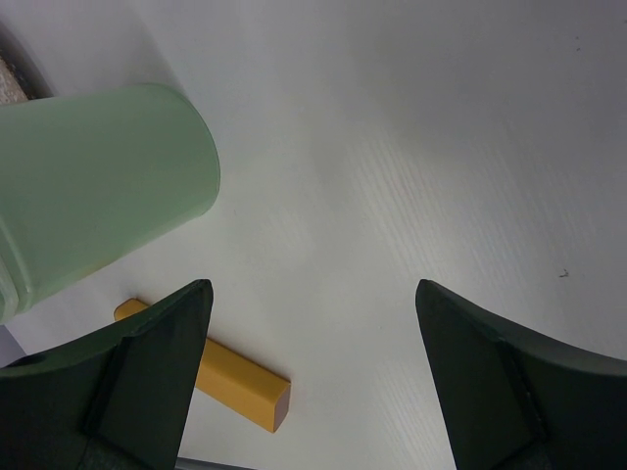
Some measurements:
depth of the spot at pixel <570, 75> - 15.9 cm
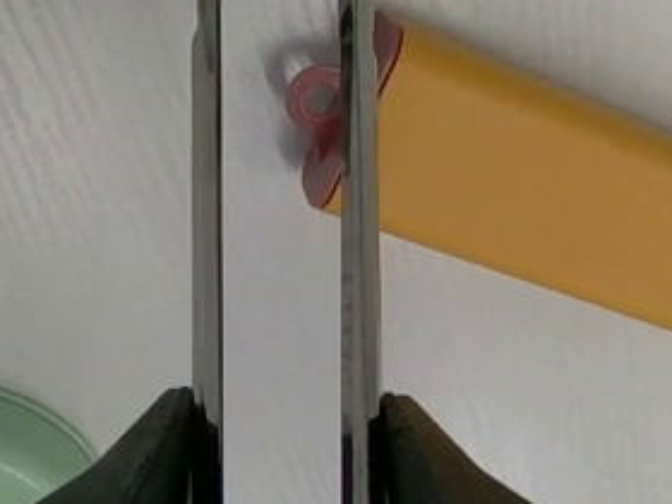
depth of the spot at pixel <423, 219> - 24.6 cm
